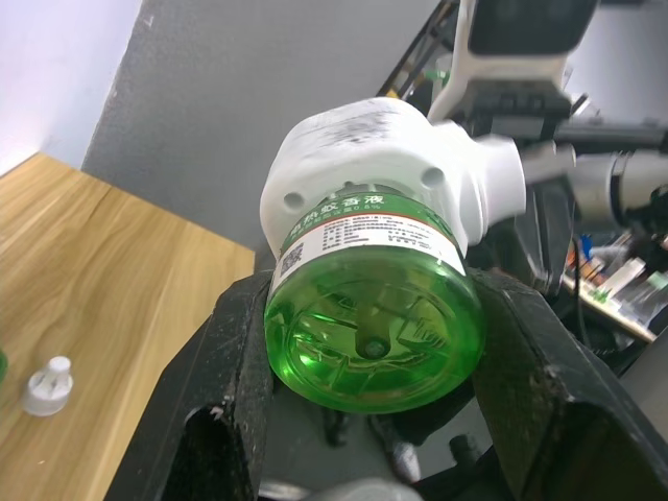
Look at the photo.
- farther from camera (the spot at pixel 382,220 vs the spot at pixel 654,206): the spot at pixel 654,206
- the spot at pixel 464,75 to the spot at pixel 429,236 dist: 12.5 cm
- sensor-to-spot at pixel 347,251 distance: 7.3 cm
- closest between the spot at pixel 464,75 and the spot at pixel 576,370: the spot at pixel 576,370
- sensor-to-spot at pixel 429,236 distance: 7.8 cm
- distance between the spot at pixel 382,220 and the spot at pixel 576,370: 4.0 cm
